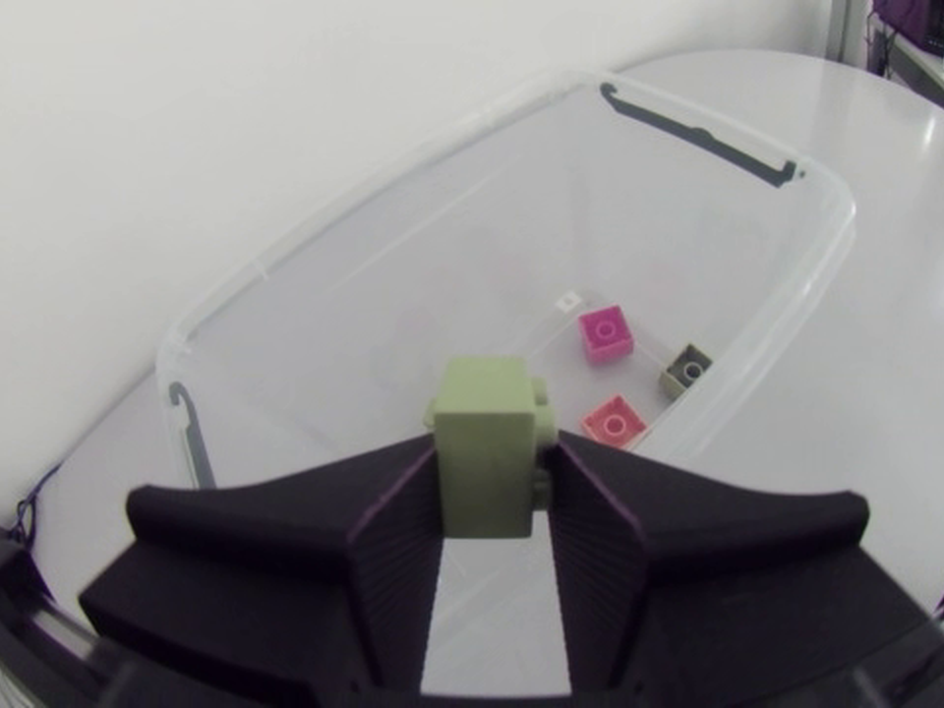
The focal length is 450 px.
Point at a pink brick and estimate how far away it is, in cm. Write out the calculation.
Location: (604, 327)
Endpoints: (599, 311), (612, 359)
Apparent span = √((612 - 599)² + (359 - 311)²) = 50 px
Actual span ≈ 3.5 cm
Distance = focal length × actual span / apparent span = 450 × 3.5 / 50 = 31.5 cm
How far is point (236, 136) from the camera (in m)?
0.357
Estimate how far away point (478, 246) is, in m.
0.270
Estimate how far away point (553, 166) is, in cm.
26.9
